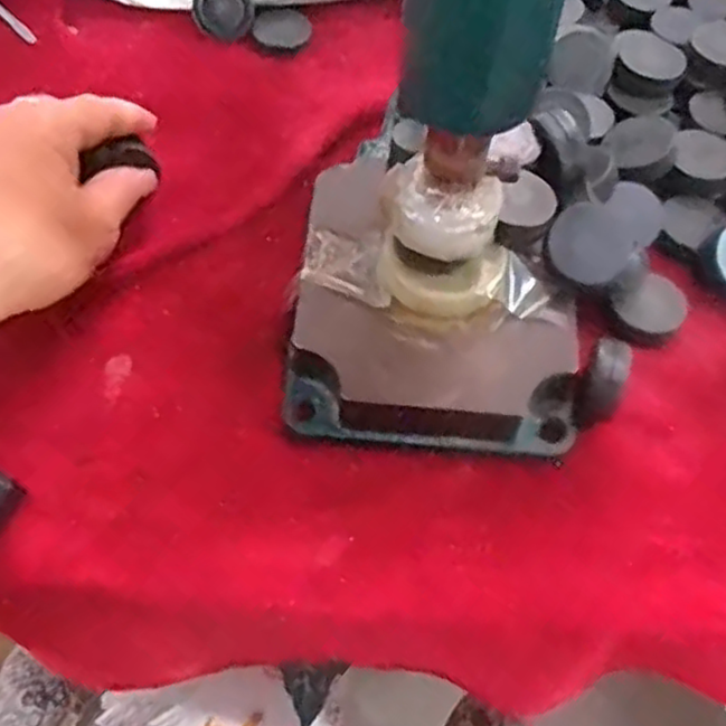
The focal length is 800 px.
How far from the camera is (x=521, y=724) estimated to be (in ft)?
2.464

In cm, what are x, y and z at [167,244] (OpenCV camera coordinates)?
(-9.0, -5.5, 36.9)

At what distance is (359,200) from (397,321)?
61 mm

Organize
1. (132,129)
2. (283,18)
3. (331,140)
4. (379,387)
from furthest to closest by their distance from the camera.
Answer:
(283,18)
(331,140)
(132,129)
(379,387)

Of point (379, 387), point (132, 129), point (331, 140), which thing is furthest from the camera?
point (331, 140)

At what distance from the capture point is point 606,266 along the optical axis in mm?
317

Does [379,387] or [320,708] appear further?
[320,708]

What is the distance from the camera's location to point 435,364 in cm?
30.8

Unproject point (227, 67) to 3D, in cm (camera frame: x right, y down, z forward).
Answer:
(-7.5, -16.4, 44.5)

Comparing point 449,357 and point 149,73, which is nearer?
point 449,357

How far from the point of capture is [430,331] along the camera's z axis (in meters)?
0.318

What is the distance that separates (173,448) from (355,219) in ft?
0.409

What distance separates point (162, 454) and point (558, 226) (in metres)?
0.189

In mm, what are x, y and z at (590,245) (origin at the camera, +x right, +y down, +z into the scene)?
(91, -47, 320)

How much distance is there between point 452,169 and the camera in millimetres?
275

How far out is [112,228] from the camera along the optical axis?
321mm

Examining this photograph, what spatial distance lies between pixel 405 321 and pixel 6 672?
634 mm

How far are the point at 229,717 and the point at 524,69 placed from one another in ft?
1.183

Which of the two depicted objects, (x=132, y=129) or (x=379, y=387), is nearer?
(x=379, y=387)

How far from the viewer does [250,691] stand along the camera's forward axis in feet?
1.463

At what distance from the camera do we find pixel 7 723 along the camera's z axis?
72.0cm

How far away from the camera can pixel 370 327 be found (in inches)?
12.35

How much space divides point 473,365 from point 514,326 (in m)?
0.025
